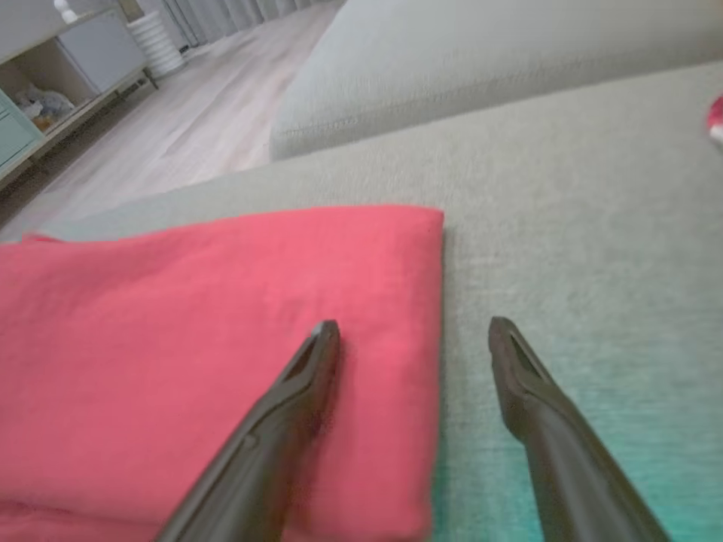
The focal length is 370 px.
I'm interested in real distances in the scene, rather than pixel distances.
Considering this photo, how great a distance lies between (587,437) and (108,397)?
125mm

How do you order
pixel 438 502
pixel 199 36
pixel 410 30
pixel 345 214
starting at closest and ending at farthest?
pixel 438 502
pixel 345 214
pixel 410 30
pixel 199 36

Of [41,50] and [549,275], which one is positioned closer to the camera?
[549,275]

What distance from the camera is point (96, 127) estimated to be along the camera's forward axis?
250.4 centimetres

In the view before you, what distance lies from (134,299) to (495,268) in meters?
0.127

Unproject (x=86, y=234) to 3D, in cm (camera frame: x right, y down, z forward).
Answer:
(-22.2, -2.9, 32.7)

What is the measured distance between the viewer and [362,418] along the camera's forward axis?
0.294 ft

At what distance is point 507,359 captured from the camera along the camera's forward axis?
8.4cm

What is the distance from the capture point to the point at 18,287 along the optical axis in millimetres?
142

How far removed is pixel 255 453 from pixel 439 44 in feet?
1.543

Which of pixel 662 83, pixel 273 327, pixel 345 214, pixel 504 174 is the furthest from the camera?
pixel 662 83

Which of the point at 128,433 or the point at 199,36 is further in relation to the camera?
the point at 199,36

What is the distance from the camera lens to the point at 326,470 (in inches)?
3.27

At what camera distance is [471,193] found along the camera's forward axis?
17.6 centimetres

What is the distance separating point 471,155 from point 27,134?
2418 mm

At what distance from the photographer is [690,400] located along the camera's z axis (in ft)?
0.274

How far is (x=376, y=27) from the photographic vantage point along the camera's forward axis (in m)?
0.517

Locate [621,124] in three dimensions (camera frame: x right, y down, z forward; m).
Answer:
(0.135, -0.077, 0.182)

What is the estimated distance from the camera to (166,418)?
10.2 cm

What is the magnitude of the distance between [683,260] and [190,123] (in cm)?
209.3

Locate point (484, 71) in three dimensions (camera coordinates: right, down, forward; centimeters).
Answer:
(12.6, -20.5, 38.1)

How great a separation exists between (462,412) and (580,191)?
11.1cm

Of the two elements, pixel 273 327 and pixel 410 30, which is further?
pixel 410 30
